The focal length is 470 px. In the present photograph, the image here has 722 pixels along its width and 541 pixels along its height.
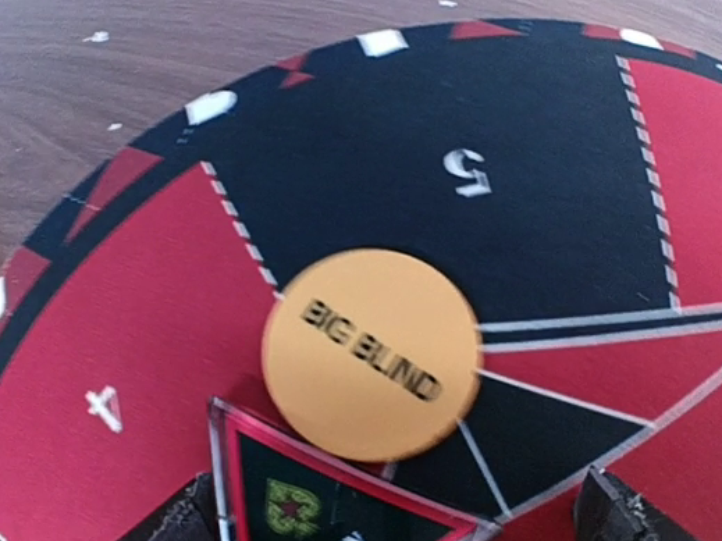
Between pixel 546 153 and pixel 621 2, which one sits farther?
pixel 621 2

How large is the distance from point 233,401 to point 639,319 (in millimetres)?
103

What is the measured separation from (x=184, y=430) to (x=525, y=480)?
0.266 ft

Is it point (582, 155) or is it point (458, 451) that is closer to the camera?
point (458, 451)

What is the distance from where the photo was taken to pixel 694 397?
0.321ft

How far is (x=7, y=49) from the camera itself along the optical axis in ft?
0.541

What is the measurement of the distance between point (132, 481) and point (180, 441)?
18 millimetres

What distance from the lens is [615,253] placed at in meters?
0.112

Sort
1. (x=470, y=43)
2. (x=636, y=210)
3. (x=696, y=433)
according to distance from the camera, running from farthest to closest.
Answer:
(x=470, y=43)
(x=636, y=210)
(x=696, y=433)

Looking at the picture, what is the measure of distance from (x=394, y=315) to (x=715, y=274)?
0.093 metres

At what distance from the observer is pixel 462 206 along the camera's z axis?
0.119m

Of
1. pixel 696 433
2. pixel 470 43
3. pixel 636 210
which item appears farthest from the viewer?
pixel 470 43

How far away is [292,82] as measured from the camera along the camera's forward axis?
136 millimetres

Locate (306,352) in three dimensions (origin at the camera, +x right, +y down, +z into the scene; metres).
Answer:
(-0.012, 0.019, 0.106)

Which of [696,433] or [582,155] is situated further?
[582,155]

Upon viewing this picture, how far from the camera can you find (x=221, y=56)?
0.145 meters

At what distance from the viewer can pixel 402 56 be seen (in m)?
0.137

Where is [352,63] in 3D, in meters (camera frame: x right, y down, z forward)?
(-0.003, -0.064, 0.137)

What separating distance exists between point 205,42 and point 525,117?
0.112 meters

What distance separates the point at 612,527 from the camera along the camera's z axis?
0.073m

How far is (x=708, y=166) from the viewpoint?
118 mm

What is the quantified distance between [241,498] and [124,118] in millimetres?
122

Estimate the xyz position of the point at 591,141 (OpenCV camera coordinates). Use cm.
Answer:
(6.7, -3.8, 12.3)
